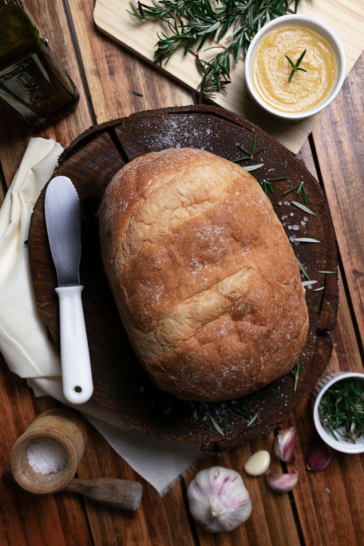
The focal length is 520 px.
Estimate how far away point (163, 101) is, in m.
0.53
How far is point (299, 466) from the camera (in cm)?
53.5
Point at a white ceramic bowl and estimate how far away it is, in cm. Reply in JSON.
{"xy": [302, 23], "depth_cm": 47.8}
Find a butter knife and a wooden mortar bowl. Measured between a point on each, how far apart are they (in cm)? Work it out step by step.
Butter knife: pixel (68, 288), depth ~ 46.3 cm
Wooden mortar bowl: pixel (58, 432), depth ~ 47.9 cm
Difference across the image ~ 13.5 cm
Depth difference = 47.9 - 46.3 = 1.6 cm
Distance = sqrt(difference across the image**2 + depth difference**2) = sqrt(13.5**2 + 1.6**2) = 13.6 cm
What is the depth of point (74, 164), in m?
0.48
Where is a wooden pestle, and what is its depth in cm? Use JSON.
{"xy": [109, 491], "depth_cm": 50.9}
